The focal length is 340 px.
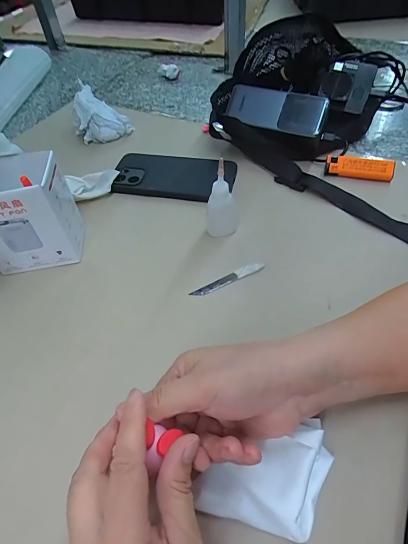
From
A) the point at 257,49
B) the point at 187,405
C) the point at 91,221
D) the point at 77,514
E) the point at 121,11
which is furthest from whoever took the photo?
the point at 121,11

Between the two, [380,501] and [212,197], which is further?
[212,197]

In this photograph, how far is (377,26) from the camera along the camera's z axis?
792 mm

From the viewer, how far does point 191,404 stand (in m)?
0.202

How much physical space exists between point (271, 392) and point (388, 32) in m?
0.957

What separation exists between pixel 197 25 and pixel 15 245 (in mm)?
837

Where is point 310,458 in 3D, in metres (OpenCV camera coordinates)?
(0.069, 0.122, 0.222)

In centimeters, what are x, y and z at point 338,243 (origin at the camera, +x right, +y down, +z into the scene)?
(14.9, -3.2, 37.4)

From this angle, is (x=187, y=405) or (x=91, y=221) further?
(x=91, y=221)

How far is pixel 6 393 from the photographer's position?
289mm

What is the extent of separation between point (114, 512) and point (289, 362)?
12.0 cm

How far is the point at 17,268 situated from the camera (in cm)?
36.5

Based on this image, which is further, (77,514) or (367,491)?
(367,491)

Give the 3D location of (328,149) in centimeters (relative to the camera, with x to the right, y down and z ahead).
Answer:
(16.7, -16.4, 45.6)

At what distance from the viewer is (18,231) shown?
32.9cm

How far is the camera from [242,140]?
0.463m

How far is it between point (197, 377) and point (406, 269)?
27.4 centimetres

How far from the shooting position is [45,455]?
257 millimetres

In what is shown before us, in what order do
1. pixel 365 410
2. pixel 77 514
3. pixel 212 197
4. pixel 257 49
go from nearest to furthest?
1. pixel 77 514
2. pixel 365 410
3. pixel 212 197
4. pixel 257 49

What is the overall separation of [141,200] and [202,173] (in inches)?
3.42

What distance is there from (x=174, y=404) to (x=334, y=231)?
0.872 feet

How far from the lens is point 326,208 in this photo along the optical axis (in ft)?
1.298

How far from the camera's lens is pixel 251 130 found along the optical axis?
44.9cm
